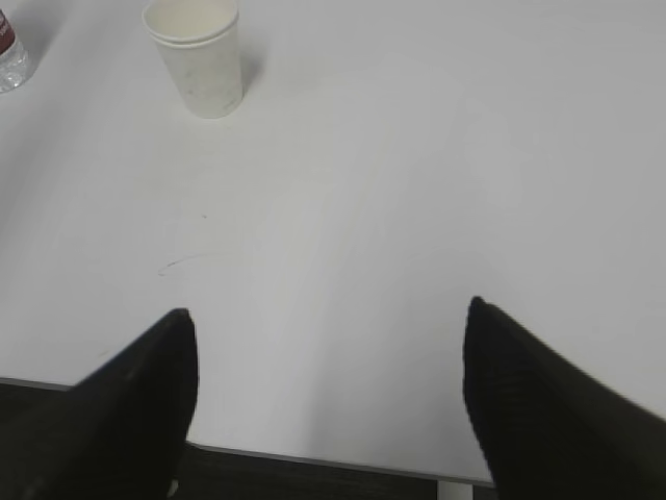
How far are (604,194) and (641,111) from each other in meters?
0.116

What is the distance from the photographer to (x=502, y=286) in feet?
1.209

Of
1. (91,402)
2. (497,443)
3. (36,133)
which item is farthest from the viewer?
(36,133)

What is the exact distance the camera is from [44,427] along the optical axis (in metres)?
0.072

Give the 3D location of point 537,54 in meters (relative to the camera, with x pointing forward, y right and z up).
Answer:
(0.522, 0.205, 0.179)

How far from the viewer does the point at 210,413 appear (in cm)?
31.9

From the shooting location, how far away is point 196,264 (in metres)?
0.381

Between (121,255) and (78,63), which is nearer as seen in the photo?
(121,255)

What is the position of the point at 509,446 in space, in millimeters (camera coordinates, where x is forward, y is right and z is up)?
(94, 32, -39)

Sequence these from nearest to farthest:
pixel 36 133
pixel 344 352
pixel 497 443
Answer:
pixel 497 443 < pixel 344 352 < pixel 36 133

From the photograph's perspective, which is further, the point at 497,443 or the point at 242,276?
the point at 242,276

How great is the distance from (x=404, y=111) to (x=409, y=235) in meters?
0.140

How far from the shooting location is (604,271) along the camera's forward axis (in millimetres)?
375

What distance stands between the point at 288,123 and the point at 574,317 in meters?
0.284

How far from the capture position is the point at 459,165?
1.431ft

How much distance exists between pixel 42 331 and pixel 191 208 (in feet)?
0.443

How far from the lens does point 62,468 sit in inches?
2.53

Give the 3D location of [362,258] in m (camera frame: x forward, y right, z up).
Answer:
(0.383, 0.021, -0.021)

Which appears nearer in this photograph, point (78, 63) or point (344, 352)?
point (344, 352)

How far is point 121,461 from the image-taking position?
0.257 ft

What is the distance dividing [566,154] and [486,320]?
0.385 metres

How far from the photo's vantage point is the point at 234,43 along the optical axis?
1.412 ft

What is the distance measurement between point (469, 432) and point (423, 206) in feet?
0.569
